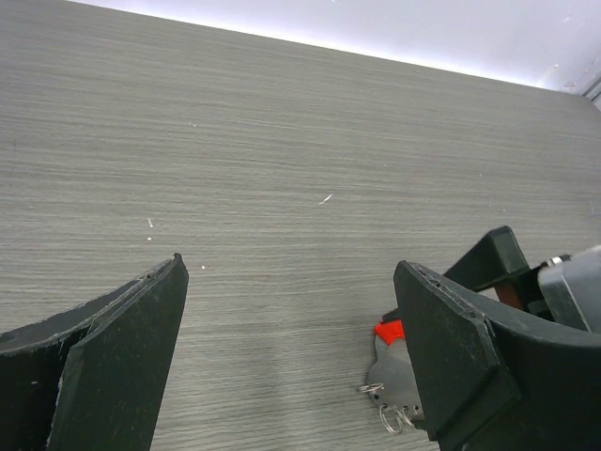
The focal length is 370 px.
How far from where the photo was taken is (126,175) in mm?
365

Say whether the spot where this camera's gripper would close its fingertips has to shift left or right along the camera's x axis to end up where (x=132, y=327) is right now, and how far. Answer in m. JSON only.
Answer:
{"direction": "left", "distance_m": 0.042}

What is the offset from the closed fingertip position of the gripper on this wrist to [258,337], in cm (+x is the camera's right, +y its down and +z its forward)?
(-3.2, 7.3, 15.7)

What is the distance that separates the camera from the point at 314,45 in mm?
610

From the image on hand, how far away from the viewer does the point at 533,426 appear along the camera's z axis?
69mm

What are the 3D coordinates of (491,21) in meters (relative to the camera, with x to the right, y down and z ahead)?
(0.337, -0.365, 0.645)

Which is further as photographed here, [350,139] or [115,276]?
[350,139]

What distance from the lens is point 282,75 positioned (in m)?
0.535

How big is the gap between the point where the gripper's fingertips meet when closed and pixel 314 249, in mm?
223

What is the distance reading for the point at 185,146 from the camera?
1.339 feet

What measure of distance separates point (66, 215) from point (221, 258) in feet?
0.464

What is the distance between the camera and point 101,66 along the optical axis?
44.8 centimetres

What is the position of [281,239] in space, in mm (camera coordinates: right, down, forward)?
(-20, 12, 369)

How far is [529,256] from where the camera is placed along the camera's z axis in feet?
1.480

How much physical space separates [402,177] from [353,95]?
164mm

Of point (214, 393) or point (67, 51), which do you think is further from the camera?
point (67, 51)

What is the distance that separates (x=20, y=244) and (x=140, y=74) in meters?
0.260

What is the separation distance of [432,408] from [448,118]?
561mm

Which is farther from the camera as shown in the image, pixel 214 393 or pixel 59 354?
pixel 214 393

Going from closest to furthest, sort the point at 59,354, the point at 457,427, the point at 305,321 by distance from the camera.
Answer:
1. the point at 59,354
2. the point at 457,427
3. the point at 305,321

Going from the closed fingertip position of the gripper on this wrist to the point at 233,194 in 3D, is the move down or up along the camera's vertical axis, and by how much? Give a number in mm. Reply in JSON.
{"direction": "up", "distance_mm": 53}

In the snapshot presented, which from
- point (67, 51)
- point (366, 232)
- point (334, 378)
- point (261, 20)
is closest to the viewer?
point (334, 378)

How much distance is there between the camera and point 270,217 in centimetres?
38.2

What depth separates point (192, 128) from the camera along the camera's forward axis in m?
0.426

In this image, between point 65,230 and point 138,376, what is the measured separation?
26.9 centimetres

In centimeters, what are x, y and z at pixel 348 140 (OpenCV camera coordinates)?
(6.3, -11.5, 48.9)

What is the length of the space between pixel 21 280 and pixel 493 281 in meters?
0.330
